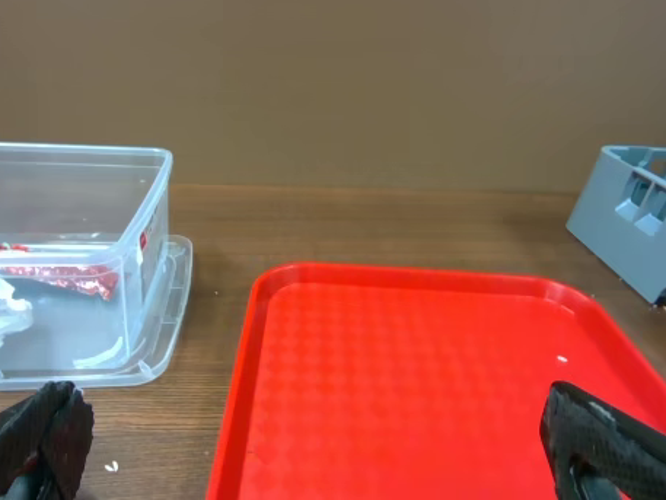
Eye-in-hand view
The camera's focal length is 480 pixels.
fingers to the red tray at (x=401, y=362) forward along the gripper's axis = 20.3 centimetres
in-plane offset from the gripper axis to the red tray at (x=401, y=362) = right 6.2 centimetres, then down 16.3 centimetres
